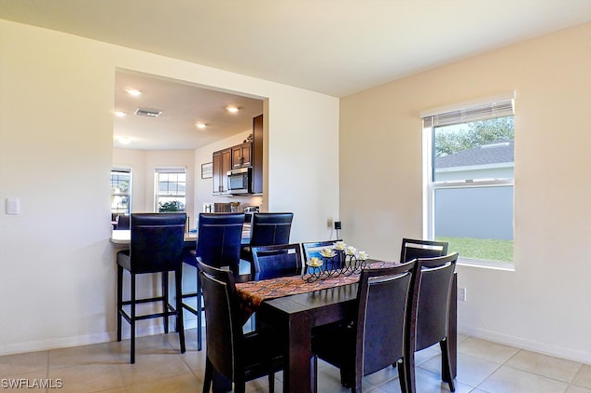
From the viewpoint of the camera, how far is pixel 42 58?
2.73m

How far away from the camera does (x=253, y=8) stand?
2.42 metres

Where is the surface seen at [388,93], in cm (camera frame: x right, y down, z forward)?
(106, -117, 394)

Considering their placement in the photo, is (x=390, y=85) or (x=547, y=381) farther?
(x=390, y=85)

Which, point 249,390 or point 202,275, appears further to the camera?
point 249,390

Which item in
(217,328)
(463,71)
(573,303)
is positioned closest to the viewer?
(217,328)

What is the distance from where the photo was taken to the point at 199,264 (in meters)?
1.80

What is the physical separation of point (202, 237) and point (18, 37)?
207cm

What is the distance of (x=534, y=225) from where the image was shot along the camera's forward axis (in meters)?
2.83

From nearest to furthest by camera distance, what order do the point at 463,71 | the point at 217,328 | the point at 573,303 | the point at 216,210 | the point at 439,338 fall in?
the point at 217,328, the point at 439,338, the point at 573,303, the point at 463,71, the point at 216,210

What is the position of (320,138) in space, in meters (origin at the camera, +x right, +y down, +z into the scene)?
(0.31, -0.73, 4.34)

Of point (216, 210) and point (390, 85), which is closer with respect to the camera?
point (390, 85)

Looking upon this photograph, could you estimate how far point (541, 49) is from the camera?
2.82m

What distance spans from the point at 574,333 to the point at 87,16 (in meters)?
4.33

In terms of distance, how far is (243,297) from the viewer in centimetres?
185

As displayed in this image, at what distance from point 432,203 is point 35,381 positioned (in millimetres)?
3559

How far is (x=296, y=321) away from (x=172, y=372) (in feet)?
4.45

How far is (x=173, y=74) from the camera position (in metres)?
3.29

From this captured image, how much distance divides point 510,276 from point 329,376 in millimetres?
1787

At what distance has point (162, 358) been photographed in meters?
2.63

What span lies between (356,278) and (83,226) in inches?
88.9

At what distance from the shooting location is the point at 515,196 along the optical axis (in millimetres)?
2950

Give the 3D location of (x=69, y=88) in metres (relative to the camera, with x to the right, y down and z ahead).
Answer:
(-1.84, -0.89, 2.83)
